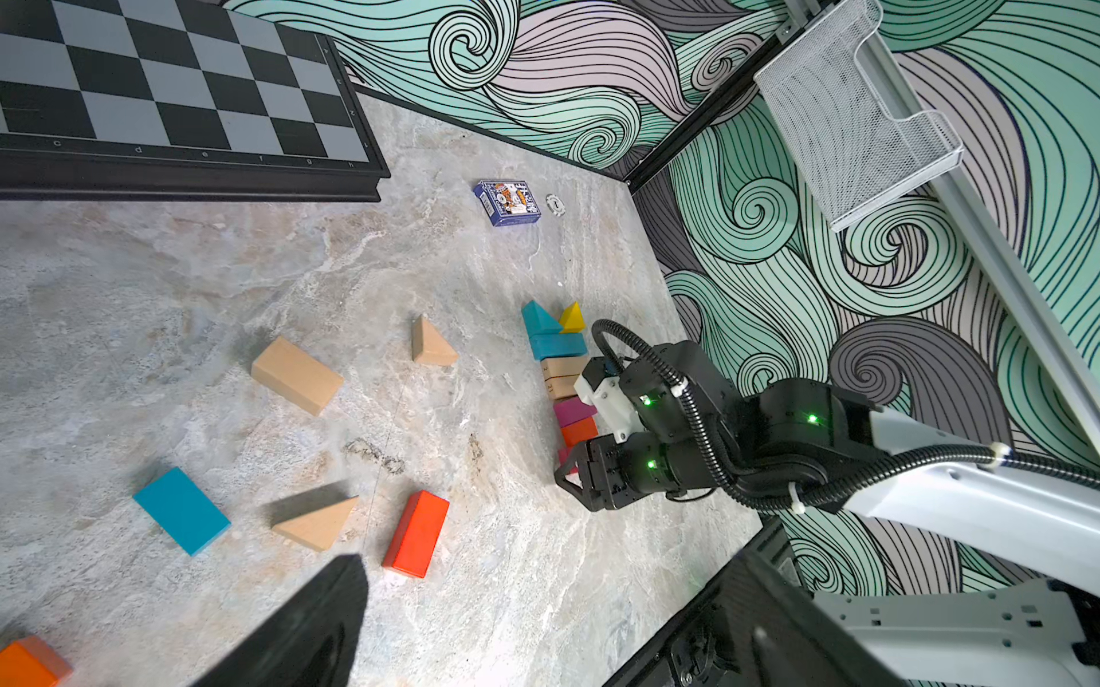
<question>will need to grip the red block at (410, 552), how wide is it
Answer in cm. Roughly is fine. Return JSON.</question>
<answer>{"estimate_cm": 3}</answer>
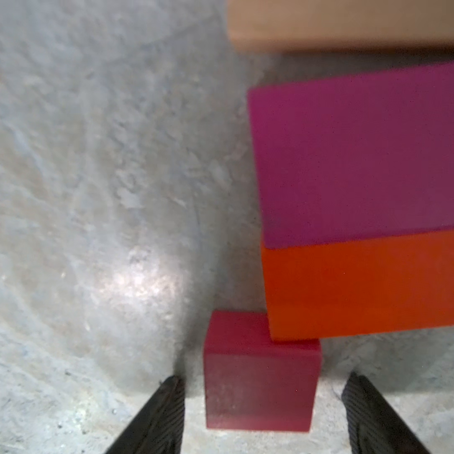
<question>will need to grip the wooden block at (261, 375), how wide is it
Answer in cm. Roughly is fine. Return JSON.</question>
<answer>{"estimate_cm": 3}</answer>
